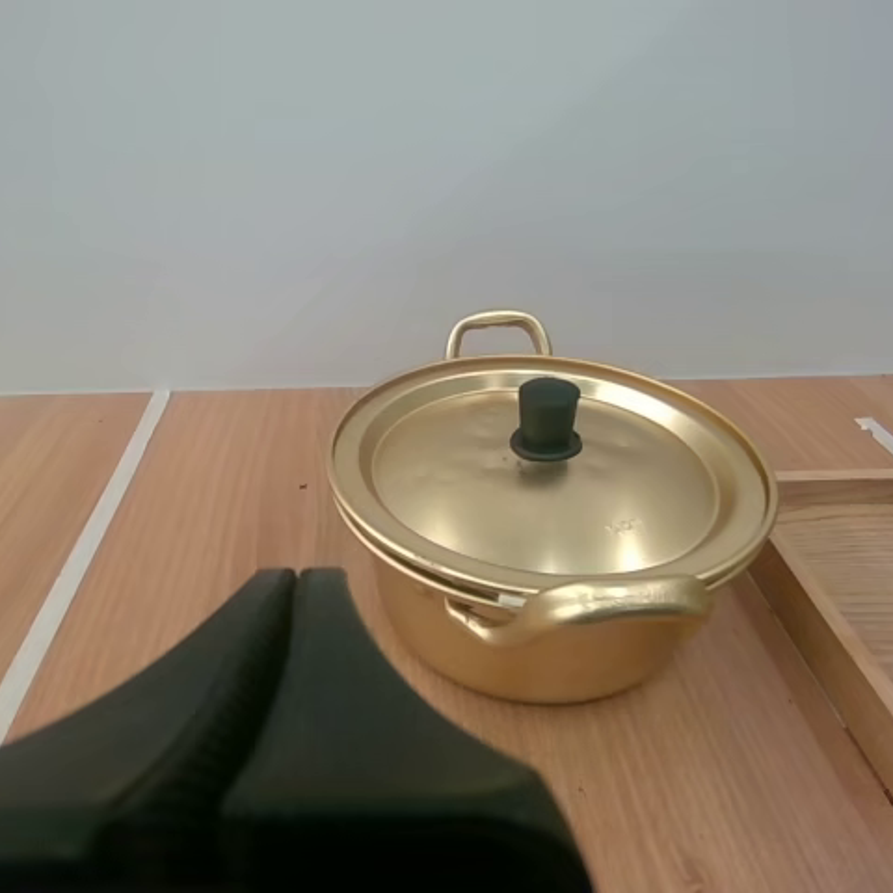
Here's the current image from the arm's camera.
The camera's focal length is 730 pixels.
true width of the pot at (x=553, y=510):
16.4 centimeters.
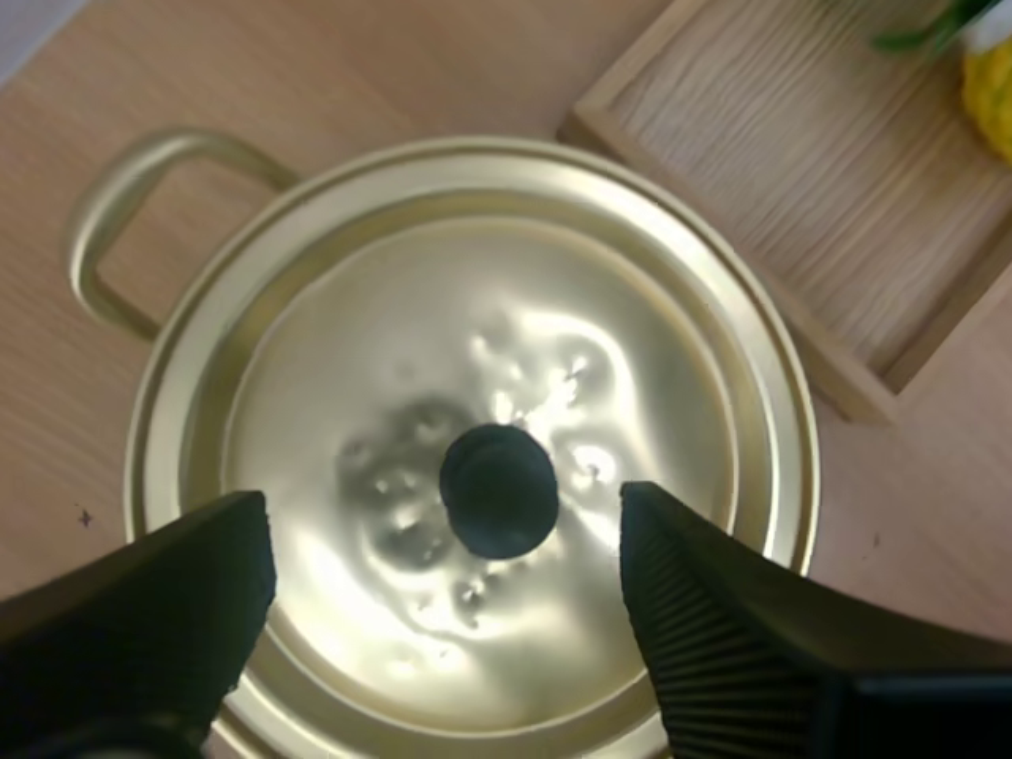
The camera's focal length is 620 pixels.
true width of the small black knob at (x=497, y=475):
2.2 centimeters.
